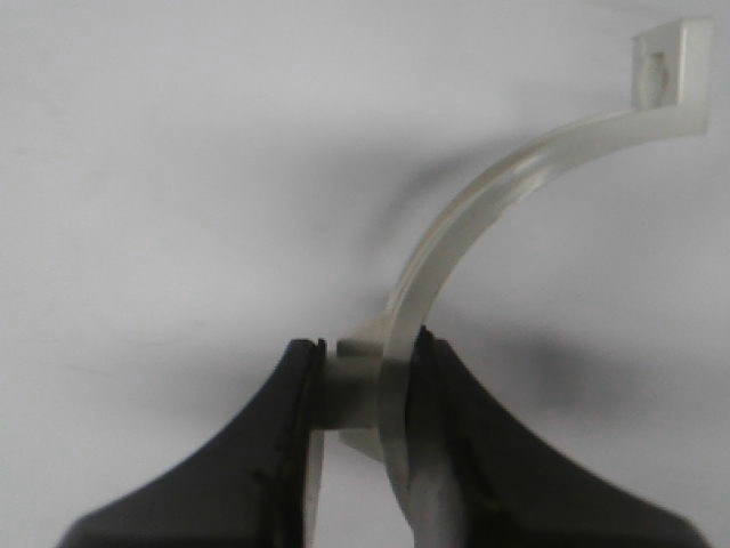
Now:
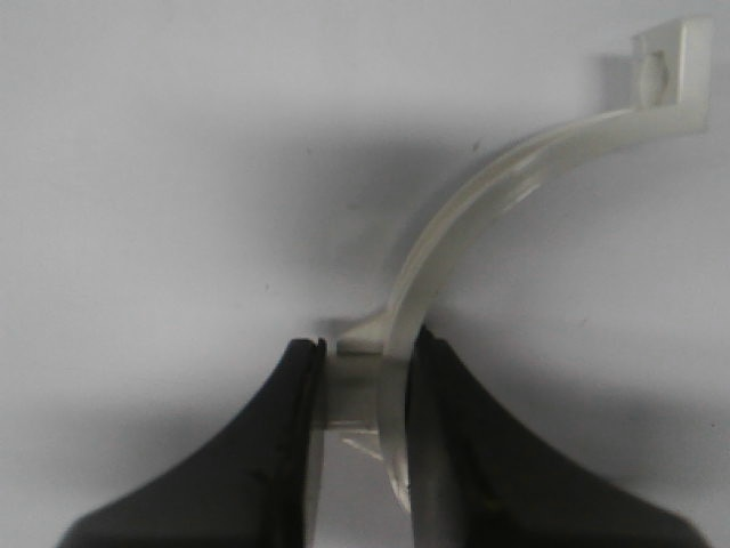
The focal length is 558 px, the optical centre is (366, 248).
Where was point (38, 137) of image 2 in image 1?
[609, 248]
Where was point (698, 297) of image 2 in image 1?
out of view
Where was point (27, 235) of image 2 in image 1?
[593, 318]
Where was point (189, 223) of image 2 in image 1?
[712, 315]
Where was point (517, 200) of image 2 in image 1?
moved
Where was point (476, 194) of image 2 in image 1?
moved
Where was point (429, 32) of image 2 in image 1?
out of view
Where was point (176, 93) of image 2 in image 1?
[713, 219]
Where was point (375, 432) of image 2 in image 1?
moved
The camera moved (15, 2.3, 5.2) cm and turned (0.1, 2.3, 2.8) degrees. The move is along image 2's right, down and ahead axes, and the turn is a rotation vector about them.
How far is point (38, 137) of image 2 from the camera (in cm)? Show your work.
Match in image 1: (609, 248)
Lens distortion: small
With the camera's turn undone = (609, 248) rotated by (-0.1, -2.3, -2.8) degrees = (583, 238)
Disparity in x = 583 - 38 = 545 px
Pixels from centre = 583 - 366 = 217 px
Depth = (focal length · move right - pixels from centre · move ahead) / disparity = (558 · 15 - 217 · 5.2) / 545 = (8370 - 1128.4) / 545 = 7241.6 / 545 = 13.3 cm
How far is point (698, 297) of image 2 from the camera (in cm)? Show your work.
Match in image 1: out of view, so can't triangulate
Depth by eye ≈ 14.3 cm
